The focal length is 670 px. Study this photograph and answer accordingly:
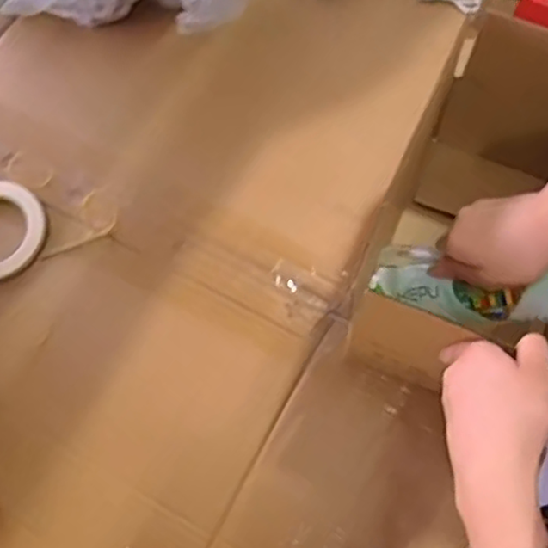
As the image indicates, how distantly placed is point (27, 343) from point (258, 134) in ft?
1.065

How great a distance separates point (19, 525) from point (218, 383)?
212 mm

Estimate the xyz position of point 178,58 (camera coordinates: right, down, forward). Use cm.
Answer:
(-10.8, -24.4, 78.3)

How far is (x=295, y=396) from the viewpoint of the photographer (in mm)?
628

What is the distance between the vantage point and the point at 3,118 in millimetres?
769

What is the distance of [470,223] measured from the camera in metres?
0.524

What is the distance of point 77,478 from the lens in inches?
24.16

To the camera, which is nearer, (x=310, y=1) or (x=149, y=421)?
(x=149, y=421)

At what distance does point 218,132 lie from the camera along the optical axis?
0.746m

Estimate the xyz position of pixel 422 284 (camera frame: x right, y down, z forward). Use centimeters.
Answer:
(12.8, 0.9, 57.1)

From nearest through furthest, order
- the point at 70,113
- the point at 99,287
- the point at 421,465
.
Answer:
the point at 421,465 → the point at 99,287 → the point at 70,113

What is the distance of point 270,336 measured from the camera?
0.651 meters

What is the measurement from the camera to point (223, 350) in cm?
64.8

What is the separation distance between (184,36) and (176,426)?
1.455 ft

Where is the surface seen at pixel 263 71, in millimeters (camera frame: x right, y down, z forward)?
(-11, -227, 769)

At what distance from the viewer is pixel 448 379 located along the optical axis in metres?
0.440

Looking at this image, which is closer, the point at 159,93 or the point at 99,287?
the point at 99,287

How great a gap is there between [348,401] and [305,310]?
0.099 m

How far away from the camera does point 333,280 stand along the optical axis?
0.669 m

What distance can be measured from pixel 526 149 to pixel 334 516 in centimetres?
39.9

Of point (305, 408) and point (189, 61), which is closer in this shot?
point (305, 408)

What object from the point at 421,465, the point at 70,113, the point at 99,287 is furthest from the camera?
the point at 70,113

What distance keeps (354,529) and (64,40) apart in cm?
62.8
